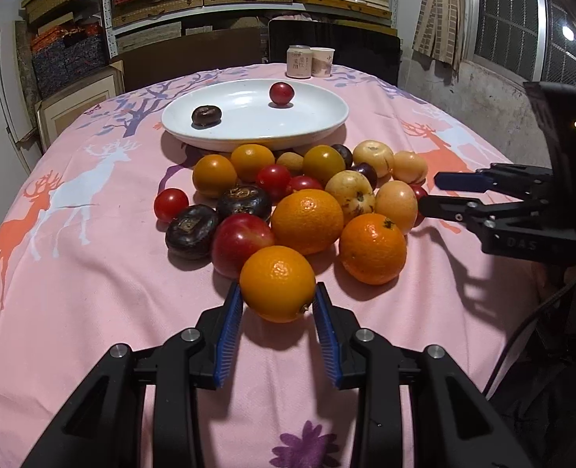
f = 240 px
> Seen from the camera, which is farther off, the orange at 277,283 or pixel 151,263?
pixel 151,263
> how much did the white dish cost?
Can't tell from a photo
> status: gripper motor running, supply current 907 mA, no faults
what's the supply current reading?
The supply current is 907 mA.
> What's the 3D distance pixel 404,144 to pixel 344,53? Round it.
143cm
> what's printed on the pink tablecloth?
Deer and tree or plant shapes
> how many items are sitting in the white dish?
There are two items in the white dish.
